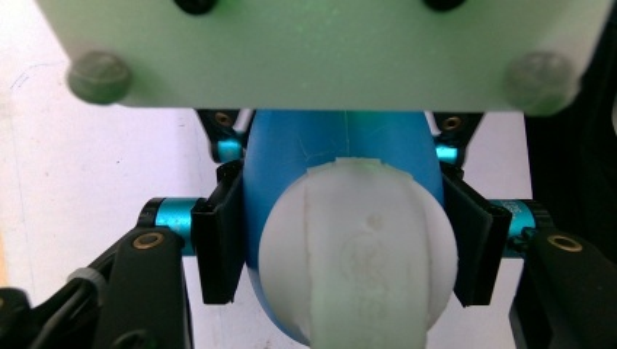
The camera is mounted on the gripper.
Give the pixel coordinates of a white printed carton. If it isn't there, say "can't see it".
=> can't see it
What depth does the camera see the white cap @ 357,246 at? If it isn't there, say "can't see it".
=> 5.7 cm
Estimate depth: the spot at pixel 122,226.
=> 30.0 cm
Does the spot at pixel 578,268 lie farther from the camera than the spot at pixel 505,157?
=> no
